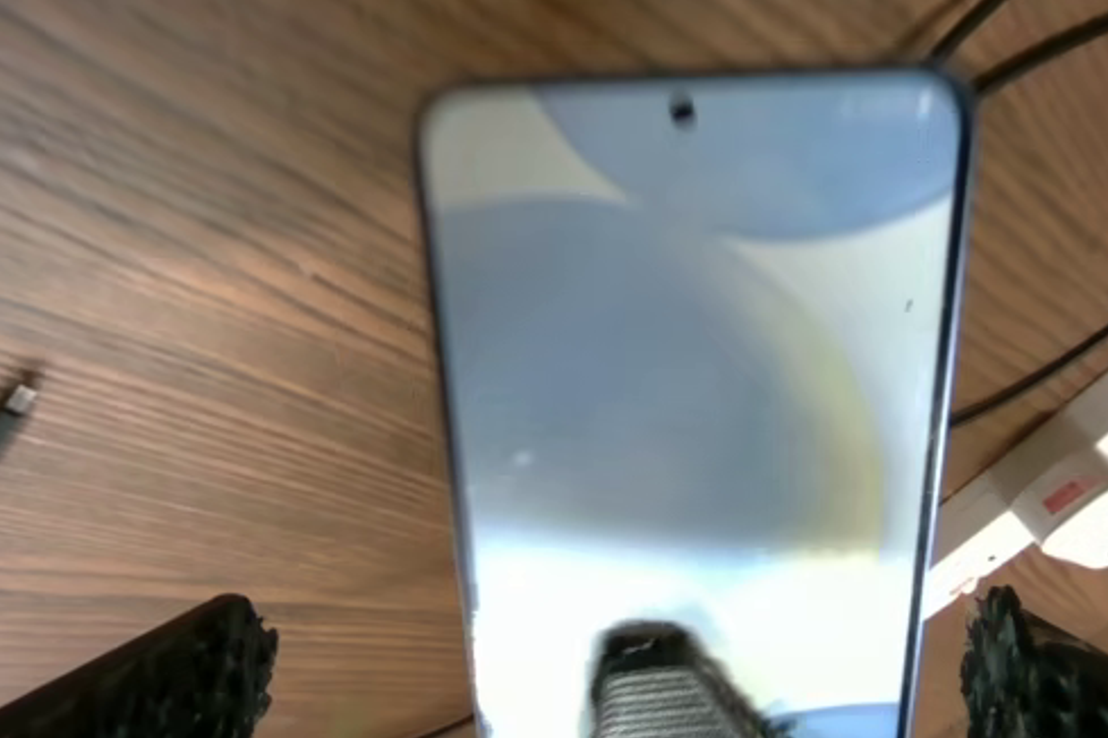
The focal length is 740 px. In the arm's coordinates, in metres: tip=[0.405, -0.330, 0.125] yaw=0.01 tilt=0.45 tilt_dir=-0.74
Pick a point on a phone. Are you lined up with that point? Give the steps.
Phone: pixel (694, 229)
Spot straight below the gripper: (571, 501)
Gap right in the picture ~ 0.021 m
Gap up in the picture ~ 0.037 m
Picture right, in the arm's axes = (cos(yaw), sin(yaw)) = (cos(0.01), sin(0.01)) = (1.000, 0.010)
Picture up, in the arm's axes = (-sin(yaw), cos(yaw)) = (-0.010, 1.000)
Move = gap right * picture right + gap up * picture up = 0.021 * (1.000, 0.010) + 0.037 * (-0.010, 1.000) = (0.021, 0.037) m
New position = tip + move = (0.405, -0.330) + (0.021, 0.037) = (0.426, -0.293) m
Distance to move = sqrt(0.021**2 + 0.037**2) = 0.043 m
Lined up (within 0.02 m)? 0.043 >= 0.02, so no
